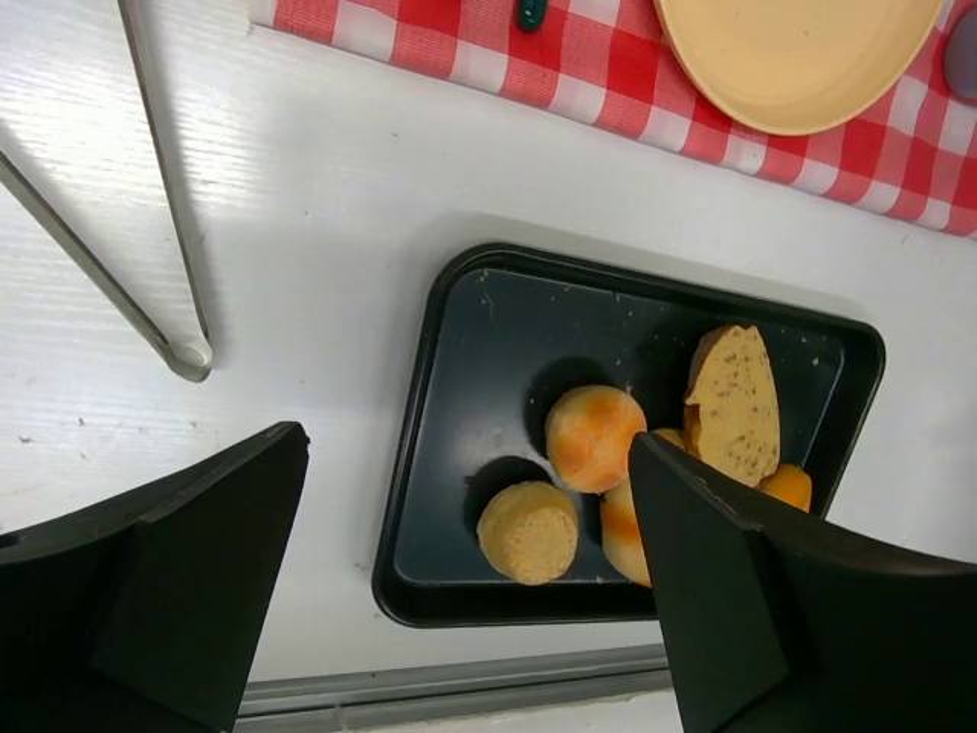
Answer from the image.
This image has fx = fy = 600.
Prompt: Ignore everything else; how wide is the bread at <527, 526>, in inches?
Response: 2.5 in.

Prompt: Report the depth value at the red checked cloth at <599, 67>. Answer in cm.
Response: 30.8 cm.

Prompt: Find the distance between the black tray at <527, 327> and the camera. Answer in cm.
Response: 35.3 cm.

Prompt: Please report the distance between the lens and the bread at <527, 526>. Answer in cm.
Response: 35.5 cm.

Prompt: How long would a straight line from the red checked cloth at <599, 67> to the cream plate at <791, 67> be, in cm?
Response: 12.6 cm.

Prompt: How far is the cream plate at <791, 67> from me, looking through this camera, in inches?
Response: 13.6 in.

